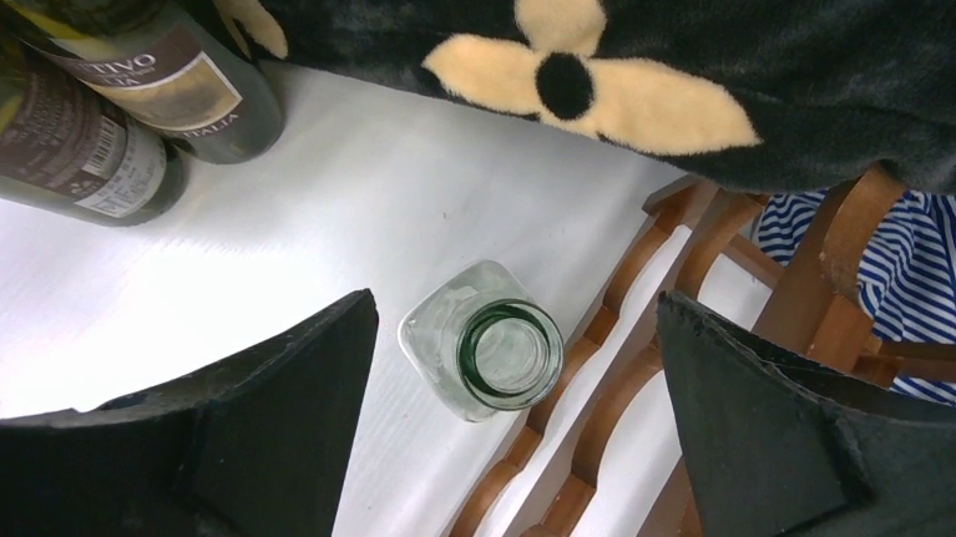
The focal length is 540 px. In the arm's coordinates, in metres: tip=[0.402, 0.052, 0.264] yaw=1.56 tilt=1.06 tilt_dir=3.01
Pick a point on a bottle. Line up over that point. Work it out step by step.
Bottle: pixel (95, 14)
Spot straight below the gripper: (515, 300)
Offset right in the picture: about -0.148 m
Offset up in the picture: about 0.108 m
Picture right, in the arm's axes = (cos(yaw), sin(yaw)) = (cos(1.56), sin(1.56)) = (0.011, 1.000)
Picture up, in the arm's axes = (-sin(yaw), cos(yaw)) = (-1.000, 0.011)
Move = offset right * picture right + offset up * picture up = -0.148 * (0.011, 1.000) + 0.108 * (-1.000, 0.011) = (-0.110, -0.147) m
New position = tip + move = (0.402, 0.052) + (-0.110, -0.147) = (0.292, -0.095) m
Length of the move = sqrt((-0.110)^2 + (-0.147)^2) = 0.184 m
Lined up already (within 0.02 m)? 0.184 >= 0.02, so no
